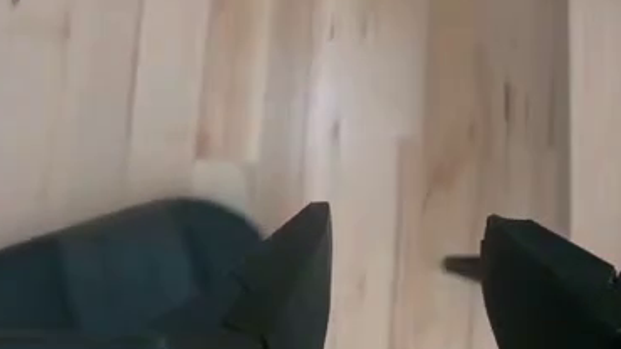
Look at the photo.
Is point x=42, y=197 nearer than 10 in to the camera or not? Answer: no
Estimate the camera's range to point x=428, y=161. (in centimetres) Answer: 43.9 cm
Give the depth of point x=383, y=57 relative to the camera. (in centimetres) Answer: 42.8 cm
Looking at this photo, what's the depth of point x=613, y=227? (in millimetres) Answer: 305 mm
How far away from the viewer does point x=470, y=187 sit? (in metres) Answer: 0.449 m
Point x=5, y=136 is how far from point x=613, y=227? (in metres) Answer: 0.376 m
